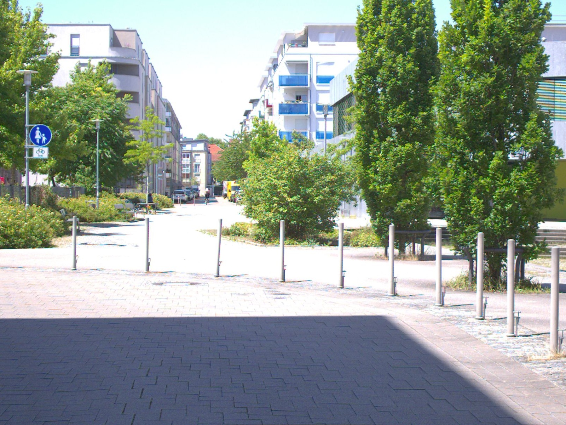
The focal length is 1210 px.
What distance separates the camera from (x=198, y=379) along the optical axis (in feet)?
30.8

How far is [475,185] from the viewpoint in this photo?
17.5 metres

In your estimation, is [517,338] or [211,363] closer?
[211,363]

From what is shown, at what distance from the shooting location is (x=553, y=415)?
333 inches

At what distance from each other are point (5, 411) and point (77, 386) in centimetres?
100

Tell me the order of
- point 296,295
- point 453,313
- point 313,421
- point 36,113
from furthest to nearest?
1. point 36,113
2. point 296,295
3. point 453,313
4. point 313,421

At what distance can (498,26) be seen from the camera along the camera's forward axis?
17.2 meters

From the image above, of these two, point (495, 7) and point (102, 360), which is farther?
point (495, 7)

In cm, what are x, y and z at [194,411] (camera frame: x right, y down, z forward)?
(-59, 131, 808)

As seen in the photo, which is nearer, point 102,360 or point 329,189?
point 102,360

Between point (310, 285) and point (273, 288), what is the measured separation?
1.89ft

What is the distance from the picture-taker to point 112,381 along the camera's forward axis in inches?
370

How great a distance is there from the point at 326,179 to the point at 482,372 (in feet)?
75.9

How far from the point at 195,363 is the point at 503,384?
263cm

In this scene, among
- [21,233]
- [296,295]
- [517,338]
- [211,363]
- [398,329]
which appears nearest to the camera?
[211,363]

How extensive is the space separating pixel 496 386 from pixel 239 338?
3.52 metres

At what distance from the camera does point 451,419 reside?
27.0ft

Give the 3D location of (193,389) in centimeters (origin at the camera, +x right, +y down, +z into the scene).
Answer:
(-66, 129, 897)

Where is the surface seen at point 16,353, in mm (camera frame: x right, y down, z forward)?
(-2450, 1289, 11188)

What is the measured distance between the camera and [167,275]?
68.3 feet

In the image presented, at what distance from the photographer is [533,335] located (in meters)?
12.6

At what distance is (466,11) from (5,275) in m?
9.03

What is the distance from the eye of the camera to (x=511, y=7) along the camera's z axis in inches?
705
